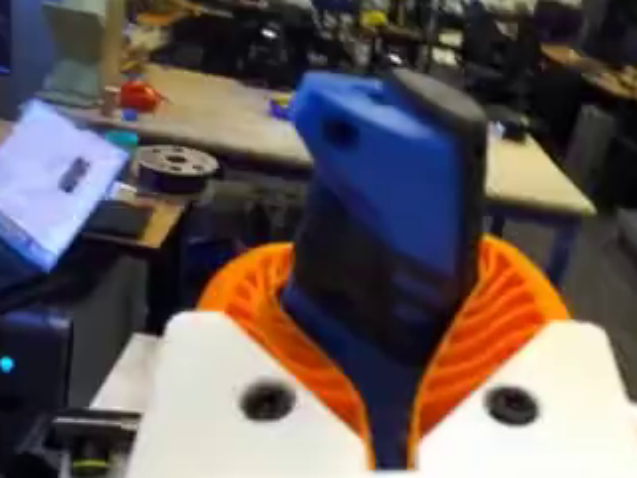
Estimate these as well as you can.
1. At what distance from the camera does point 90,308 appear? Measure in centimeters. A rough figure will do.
162 cm
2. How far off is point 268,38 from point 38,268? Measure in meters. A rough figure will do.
1.94 m
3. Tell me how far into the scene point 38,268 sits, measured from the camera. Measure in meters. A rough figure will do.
1.13 m
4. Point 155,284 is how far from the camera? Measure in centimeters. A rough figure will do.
178 cm
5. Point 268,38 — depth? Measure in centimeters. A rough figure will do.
286 cm
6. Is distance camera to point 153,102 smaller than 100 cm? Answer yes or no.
No
